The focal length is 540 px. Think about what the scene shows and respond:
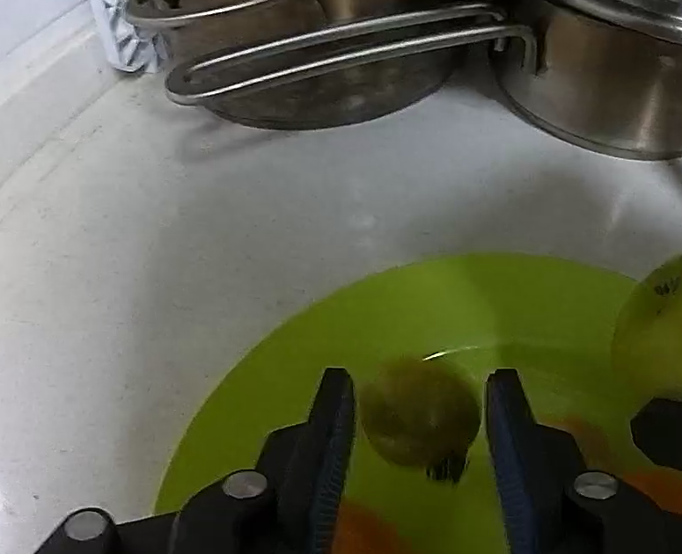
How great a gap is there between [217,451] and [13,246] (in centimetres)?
17.8

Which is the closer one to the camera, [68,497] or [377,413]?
[377,413]

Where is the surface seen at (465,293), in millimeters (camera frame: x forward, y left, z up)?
(189, -44, -6)

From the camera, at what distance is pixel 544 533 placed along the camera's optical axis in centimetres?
7.1

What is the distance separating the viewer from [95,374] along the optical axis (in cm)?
20.3

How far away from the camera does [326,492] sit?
0.289 feet

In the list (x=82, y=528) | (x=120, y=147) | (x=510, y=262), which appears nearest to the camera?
(x=82, y=528)

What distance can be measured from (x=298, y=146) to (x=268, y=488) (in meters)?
0.22

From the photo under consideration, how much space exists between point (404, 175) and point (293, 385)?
124 mm

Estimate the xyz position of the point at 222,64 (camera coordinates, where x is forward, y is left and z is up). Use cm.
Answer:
(20.1, 4.9, 8.3)

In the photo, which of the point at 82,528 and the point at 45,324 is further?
the point at 45,324

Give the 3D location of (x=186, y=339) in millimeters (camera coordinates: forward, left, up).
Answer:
(210, 62, -25)

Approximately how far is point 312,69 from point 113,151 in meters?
0.15

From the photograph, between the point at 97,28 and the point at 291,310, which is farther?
the point at 97,28

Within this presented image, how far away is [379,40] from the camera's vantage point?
22.2 centimetres

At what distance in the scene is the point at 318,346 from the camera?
0.18 m

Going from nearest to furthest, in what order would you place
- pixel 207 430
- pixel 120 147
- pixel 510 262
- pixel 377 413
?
pixel 377 413
pixel 207 430
pixel 510 262
pixel 120 147

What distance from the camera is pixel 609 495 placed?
0.235 feet

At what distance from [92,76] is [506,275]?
0.29 meters

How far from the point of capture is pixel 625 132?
0.771 ft

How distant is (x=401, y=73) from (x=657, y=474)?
21.9 cm

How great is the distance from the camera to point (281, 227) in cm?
24.1

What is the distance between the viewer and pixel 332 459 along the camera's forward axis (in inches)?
3.77
